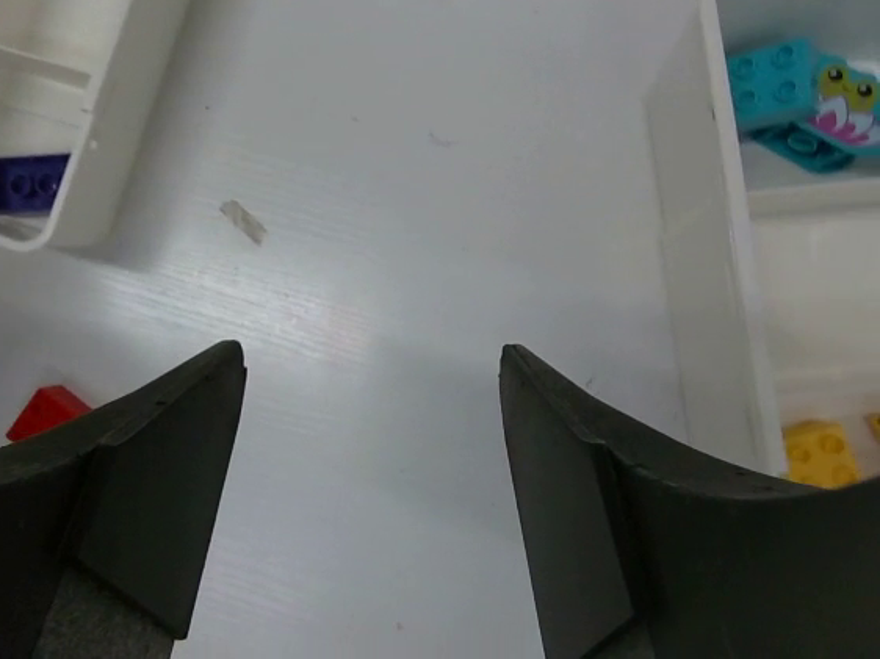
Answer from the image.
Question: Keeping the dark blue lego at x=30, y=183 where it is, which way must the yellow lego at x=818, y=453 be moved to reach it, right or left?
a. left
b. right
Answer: a.

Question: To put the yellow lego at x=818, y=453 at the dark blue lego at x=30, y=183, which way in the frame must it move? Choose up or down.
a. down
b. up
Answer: b.

